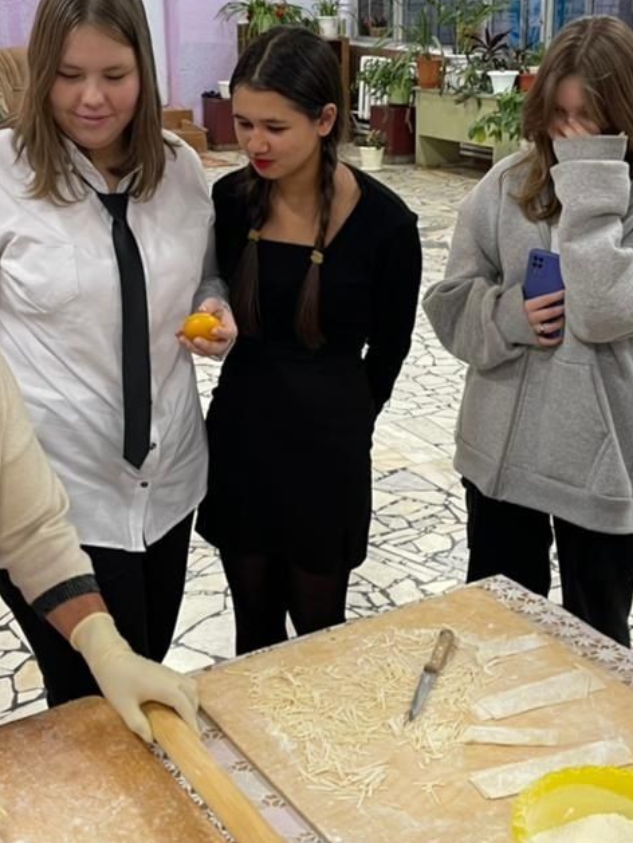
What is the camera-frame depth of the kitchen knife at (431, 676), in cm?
147.7
